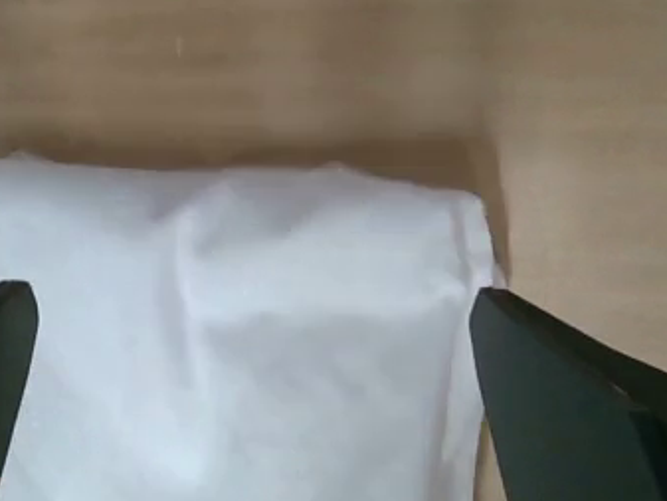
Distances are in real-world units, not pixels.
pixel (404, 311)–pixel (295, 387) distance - 2.3 inches.
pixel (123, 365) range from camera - 13.1 inches.
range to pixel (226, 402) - 12.5 inches.
